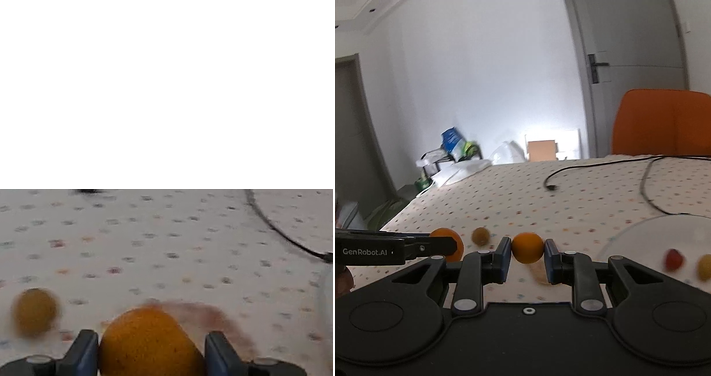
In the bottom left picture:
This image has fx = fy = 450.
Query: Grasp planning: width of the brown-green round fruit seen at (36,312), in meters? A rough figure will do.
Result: 0.03m
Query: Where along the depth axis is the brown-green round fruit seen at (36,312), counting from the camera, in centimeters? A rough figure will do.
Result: 23cm
